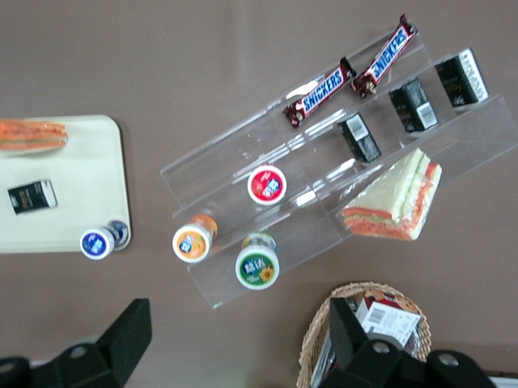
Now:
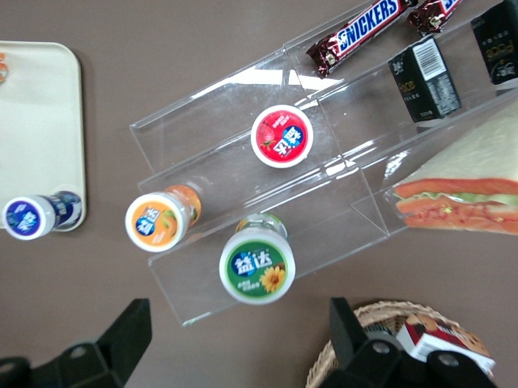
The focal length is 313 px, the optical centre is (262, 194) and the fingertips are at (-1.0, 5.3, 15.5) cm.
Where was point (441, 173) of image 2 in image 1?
[362, 204]
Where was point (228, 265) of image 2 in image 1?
[240, 268]
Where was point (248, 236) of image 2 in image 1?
[251, 250]
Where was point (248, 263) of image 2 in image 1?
[252, 266]
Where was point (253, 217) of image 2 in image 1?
[253, 236]
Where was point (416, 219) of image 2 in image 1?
[356, 229]
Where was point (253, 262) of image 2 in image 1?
[254, 265]
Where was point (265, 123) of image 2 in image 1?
[256, 178]
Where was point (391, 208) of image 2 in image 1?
[340, 223]
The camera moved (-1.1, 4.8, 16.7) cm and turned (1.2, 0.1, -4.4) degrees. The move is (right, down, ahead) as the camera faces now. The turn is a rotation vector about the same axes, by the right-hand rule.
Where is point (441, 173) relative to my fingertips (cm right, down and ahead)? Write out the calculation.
In image 1: (362, 204)
Lens distortion: small
Without the rotation = (362, 204) rotated by (-1.2, -0.1, 4.4) degrees = (360, 218)
Parallax in x = 360 - 441 = -81 px
Pixels from centre = 360 - 262 = 98 px
Depth = (focal length * move right - pixels from centre * move ahead) / parallax = (313 * (-1.1) - 98 * 16.7) / (-81) = (-344.3 - 1636.6) / (-81) = -1980.9 / (-81) = 24.5 cm
Right of the camera ~ 14.2 cm
Down from the camera ~ -1.7 cm
Offset = (right, down, depth) - fingertips = (14.2, -1.7, 24.5) - (-1.0, 5.3, 15.5) = (15.2, -7.0, 9.0) cm
Would the fingertips close on that exact spot? no
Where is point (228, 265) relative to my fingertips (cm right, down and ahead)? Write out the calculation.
In image 1: (240, 268)
Lens distortion: small
Without the rotation = (240, 268) rotated by (-1.2, -0.1, 4.4) degrees = (233, 273)
Parallax in y = 273 - 265 = 8 px, too small to triangulate
Depth ~ 22.6 cm
Right of the camera = (x - centre x) * depth / focal length = (228 - 262) * 22.6 / 313 = -2.5 cm
Down from the camera = (y - centre y) * depth / focal length = (265 - 194) * 22.6 / 313 = 5.1 cm
Offset = (right, down, depth) - fingertips = (-2.5, 5.1, 22.6) - (-1.0, 5.3, 15.5) = (-1.5, -0.2, 7.1) cm
Would the fingertips close on that exact spot? no
